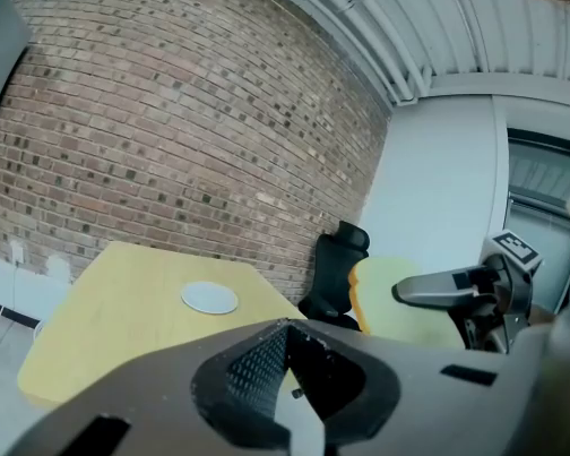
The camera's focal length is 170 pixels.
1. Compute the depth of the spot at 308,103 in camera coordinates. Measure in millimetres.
1030 millimeters.
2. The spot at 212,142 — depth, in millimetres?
797 millimeters.
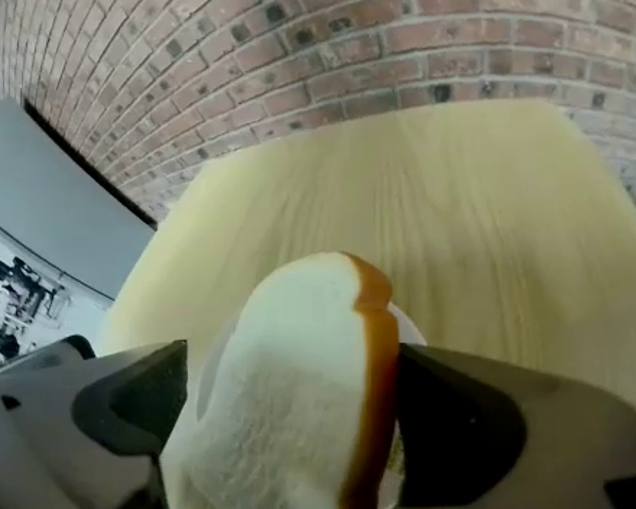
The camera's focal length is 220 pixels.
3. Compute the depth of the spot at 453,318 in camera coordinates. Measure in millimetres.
129 millimeters.
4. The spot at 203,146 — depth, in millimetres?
613 millimeters.
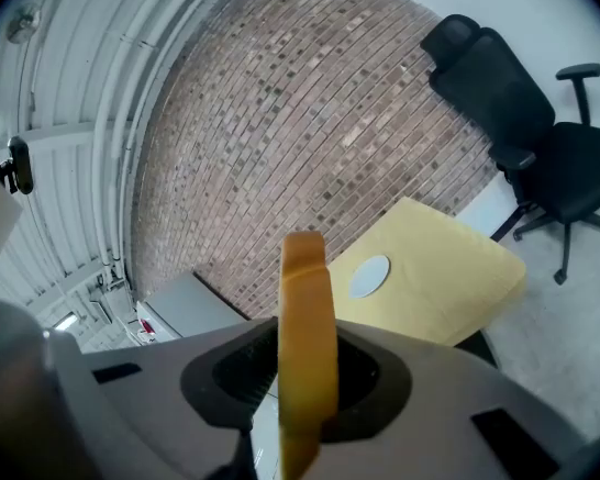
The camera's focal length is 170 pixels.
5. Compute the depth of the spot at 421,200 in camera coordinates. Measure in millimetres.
810 millimeters.
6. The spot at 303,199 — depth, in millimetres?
980 millimeters.
